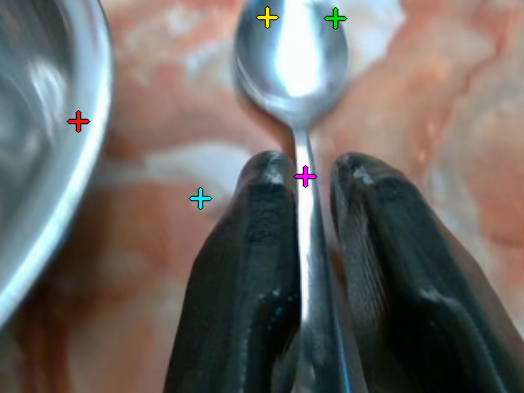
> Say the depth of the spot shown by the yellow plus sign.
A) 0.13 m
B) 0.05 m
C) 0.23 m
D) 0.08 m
A
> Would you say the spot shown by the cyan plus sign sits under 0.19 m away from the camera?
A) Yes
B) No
A
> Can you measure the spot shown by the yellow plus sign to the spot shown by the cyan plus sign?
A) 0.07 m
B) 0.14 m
A
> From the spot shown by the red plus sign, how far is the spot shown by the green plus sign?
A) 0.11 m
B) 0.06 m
A
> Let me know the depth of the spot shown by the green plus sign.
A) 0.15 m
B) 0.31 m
A
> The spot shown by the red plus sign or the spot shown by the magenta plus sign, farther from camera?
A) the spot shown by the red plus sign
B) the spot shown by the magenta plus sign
B
